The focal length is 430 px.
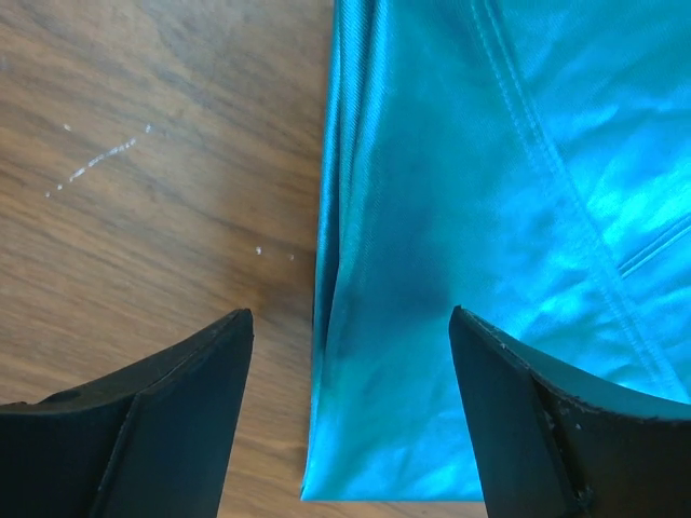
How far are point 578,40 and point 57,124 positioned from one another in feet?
0.53

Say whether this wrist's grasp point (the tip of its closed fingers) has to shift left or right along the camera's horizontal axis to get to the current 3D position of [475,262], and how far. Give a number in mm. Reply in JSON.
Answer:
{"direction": "right", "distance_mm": 45}

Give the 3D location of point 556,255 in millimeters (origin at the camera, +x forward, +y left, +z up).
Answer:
(155, -74, 4)

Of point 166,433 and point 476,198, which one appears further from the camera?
point 476,198

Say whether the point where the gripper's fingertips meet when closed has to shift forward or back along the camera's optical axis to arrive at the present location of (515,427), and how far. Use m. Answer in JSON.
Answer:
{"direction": "back", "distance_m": 0.058}

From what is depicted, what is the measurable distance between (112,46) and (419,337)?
13.9 centimetres

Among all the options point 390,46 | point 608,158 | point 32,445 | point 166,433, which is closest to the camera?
point 32,445

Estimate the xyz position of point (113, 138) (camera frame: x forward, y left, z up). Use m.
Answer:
(0.134, 0.076, 0.040)

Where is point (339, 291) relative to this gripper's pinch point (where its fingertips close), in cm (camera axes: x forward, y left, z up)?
(0.3, 0.4, 0.9)

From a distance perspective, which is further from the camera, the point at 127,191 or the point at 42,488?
the point at 127,191

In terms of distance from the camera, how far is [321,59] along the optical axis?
0.13 metres

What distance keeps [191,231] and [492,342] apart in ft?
0.34

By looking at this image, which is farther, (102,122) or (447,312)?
(447,312)

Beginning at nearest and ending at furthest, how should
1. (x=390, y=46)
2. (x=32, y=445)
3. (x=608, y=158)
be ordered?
(x=32, y=445) < (x=390, y=46) < (x=608, y=158)

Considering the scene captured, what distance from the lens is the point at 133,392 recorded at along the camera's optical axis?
0.248ft

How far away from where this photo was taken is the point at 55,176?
5.43 inches

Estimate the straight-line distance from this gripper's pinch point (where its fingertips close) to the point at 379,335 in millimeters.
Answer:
19

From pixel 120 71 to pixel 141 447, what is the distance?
0.11 m

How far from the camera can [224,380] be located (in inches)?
4.59

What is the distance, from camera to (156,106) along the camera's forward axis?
0.427ft

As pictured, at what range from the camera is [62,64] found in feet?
0.41

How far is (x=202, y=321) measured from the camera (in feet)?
0.54

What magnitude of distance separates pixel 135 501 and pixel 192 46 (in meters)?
0.12

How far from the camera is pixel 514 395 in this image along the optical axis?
0.09 metres

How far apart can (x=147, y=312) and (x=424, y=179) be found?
0.11 metres

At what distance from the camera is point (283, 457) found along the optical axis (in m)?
0.20

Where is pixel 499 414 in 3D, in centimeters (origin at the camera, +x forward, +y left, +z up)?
(10.1, -3.5, -3.6)
